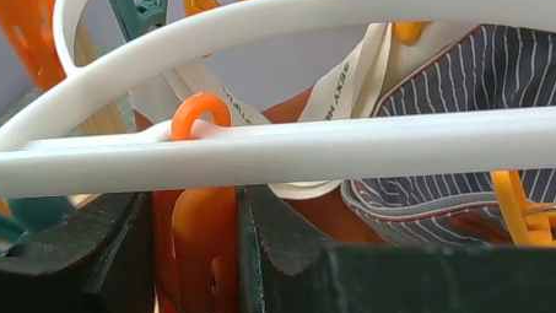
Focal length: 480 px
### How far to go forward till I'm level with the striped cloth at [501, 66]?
6.3 cm

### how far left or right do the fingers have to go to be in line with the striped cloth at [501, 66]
right 12.8 cm

